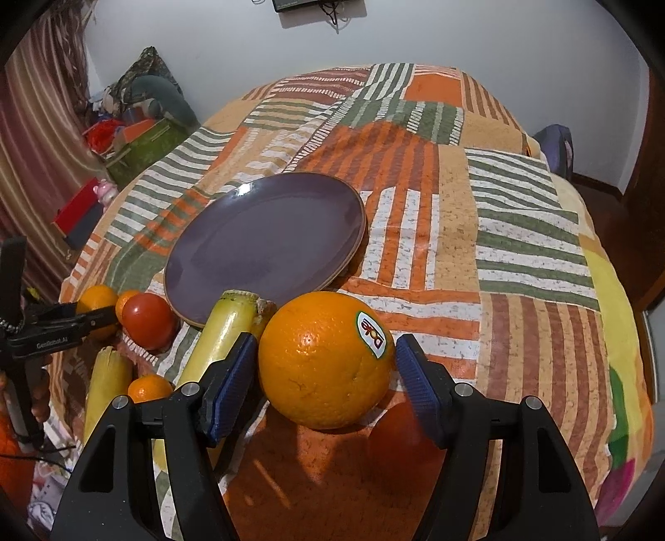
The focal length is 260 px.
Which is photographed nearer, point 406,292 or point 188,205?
point 406,292

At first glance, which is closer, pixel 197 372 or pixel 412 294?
pixel 197 372

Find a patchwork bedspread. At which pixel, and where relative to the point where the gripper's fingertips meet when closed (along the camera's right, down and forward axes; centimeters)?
(499, 233), offset (14.4, -7.2, 4.8)

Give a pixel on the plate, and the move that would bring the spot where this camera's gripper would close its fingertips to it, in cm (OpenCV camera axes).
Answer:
[266,246], offset (-5.4, -6.3, 9.8)

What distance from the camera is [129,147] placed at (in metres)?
0.989

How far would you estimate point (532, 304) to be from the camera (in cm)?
13.5

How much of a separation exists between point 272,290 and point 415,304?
0.329ft

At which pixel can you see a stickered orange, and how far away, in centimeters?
(326,360), 9.6 centimeters

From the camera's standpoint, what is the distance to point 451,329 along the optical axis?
14.2cm

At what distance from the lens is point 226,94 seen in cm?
115.2

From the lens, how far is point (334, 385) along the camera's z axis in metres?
0.096

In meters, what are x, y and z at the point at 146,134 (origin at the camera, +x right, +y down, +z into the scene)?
(-1.032, -0.820, 1.052)

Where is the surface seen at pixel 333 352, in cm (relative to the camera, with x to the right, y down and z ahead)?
(0.3, 3.0, 9.7)

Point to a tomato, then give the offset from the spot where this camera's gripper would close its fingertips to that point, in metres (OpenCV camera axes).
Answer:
(148, 327), offset (-0.136, 0.003, 0.031)

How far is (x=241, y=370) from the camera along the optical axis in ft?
0.294

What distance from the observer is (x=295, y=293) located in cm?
16.7

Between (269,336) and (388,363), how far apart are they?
0.176 ft

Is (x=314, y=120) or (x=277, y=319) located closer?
(x=277, y=319)

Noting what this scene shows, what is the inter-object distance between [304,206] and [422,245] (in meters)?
0.120

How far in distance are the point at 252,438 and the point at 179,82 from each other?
5.990ft

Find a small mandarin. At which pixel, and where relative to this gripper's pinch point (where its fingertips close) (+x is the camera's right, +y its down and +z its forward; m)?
[149, 387], offset (-0.113, 0.034, -0.005)

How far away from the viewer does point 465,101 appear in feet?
1.206
